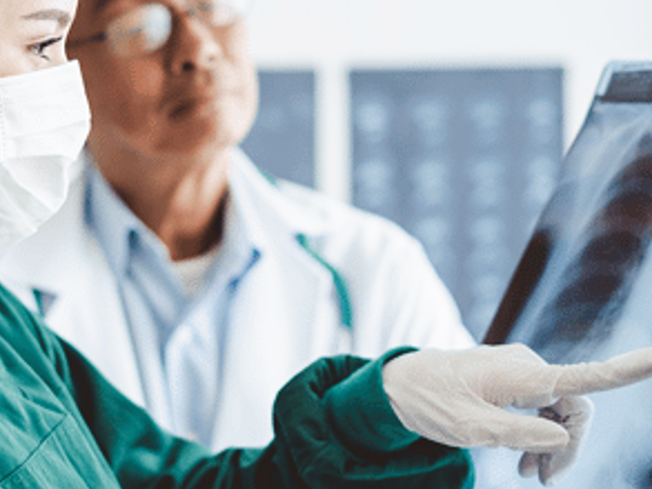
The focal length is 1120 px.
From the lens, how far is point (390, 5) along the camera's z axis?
7.25 ft

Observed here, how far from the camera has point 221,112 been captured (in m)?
1.45

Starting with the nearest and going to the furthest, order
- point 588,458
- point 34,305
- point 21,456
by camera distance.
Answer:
1. point 21,456
2. point 588,458
3. point 34,305

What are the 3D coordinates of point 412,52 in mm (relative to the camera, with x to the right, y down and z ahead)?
(169, -379, 2226)

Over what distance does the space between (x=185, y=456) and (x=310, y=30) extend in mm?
1314

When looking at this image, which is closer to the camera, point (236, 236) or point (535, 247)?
point (535, 247)

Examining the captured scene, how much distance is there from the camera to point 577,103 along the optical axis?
2313 mm

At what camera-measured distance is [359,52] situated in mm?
2205

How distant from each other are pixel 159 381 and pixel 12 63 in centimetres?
78

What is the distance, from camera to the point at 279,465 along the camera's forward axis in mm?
938

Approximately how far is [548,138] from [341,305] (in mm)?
908

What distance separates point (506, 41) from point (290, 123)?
46 centimetres

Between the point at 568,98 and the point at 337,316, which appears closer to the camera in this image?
the point at 337,316

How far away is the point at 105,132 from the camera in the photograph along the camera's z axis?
1497mm

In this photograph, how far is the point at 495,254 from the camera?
2.34 m

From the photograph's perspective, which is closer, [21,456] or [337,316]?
[21,456]

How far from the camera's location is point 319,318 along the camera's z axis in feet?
5.12

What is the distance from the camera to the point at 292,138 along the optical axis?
7.26 feet

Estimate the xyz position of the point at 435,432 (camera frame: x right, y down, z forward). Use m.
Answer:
(0.08, 0.14, 0.87)

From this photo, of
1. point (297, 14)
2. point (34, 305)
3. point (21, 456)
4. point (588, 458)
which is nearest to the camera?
point (21, 456)

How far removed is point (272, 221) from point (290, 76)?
0.64 metres

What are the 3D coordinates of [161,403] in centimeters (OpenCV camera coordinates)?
(-22, 21, 147)

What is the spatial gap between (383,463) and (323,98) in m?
1.38
